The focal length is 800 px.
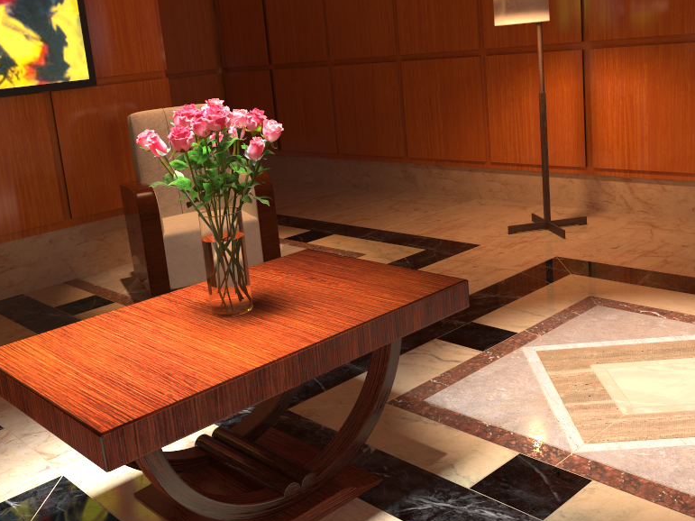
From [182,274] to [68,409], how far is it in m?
2.51

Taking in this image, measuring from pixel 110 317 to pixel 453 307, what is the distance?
38.9 inches

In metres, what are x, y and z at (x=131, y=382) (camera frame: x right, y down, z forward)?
(-0.49, 0.28, 1.83)

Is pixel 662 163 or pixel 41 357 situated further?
pixel 662 163

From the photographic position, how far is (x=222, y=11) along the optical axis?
7573 millimetres

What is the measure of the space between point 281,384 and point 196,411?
0.78 feet

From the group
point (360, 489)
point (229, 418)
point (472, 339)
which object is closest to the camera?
point (360, 489)

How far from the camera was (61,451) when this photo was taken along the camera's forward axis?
2697 millimetres

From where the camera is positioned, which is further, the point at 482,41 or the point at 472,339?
the point at 482,41

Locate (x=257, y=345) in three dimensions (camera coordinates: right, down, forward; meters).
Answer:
(-0.22, 0.21, 1.99)

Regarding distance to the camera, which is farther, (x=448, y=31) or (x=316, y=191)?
(x=316, y=191)

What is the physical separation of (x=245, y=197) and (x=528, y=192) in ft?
12.6

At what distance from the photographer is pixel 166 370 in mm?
1881

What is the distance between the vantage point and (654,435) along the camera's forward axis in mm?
2463

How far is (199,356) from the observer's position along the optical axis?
1951mm

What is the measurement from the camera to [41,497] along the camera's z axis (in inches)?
95.5

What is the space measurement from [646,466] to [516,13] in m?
2.76

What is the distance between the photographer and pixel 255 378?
184 cm

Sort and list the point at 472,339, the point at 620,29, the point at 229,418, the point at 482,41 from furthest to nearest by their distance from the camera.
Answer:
1. the point at 482,41
2. the point at 620,29
3. the point at 472,339
4. the point at 229,418

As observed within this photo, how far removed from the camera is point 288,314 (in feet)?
7.19

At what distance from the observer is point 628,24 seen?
4726 millimetres

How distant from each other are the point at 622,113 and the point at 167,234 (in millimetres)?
2844

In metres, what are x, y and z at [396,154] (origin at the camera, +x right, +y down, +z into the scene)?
(0.39, -0.85, 6.38)
